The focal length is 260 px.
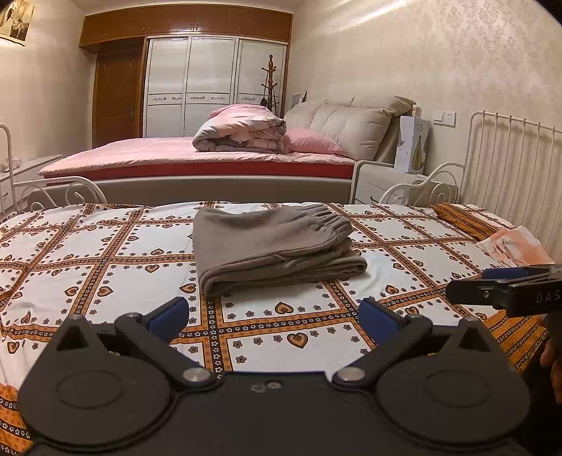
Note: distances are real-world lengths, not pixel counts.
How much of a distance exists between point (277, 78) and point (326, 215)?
385.5cm

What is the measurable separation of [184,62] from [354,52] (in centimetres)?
258.2

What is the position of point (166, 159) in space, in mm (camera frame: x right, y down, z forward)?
(-547, -399, 1200)

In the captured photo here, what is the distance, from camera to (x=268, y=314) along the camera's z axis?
1.128 ft

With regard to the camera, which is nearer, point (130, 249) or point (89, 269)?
point (89, 269)

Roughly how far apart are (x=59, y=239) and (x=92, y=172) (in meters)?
0.85

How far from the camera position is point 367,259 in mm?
515

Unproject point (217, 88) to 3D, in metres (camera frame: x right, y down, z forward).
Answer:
(-0.866, -2.240, 3.395)

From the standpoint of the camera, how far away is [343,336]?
1.035 feet

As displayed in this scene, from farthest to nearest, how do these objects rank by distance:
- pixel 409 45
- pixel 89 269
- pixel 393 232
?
1. pixel 409 45
2. pixel 393 232
3. pixel 89 269

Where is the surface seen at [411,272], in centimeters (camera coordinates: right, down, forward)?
(27.8, 6.9, 47.9)

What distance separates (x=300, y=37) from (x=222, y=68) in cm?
124.6

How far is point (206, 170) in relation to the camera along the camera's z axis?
1.27m

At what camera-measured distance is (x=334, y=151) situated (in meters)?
1.57

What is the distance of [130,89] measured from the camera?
10.542 ft

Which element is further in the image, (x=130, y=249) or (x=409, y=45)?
(x=409, y=45)

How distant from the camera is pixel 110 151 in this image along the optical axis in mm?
1463

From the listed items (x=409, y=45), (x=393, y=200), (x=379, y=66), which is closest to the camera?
(x=393, y=200)

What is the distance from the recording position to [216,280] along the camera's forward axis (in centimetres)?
35.2

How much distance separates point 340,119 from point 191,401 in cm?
195.3

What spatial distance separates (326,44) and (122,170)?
2.52 metres

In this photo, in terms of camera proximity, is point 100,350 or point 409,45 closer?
point 100,350

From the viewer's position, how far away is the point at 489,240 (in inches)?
24.96
